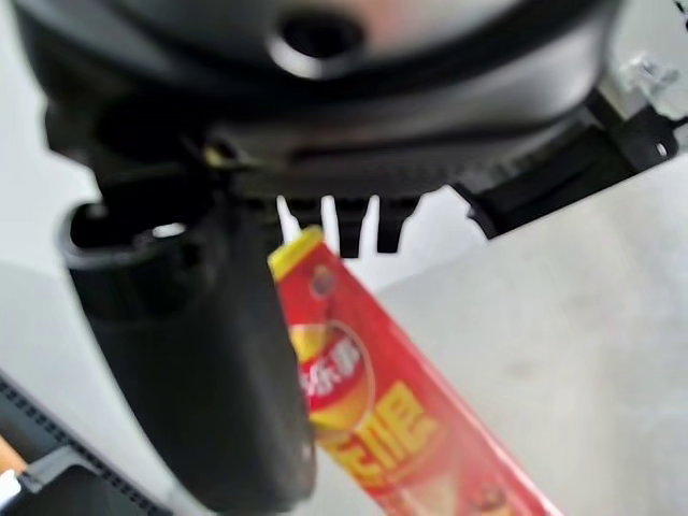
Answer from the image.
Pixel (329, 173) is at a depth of 6.3 cm.
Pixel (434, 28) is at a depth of 4.2 cm.
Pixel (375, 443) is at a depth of 12.6 cm.
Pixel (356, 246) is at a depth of 16.1 cm.
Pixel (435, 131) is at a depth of 5.1 cm.
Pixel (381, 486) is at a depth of 13.7 cm.
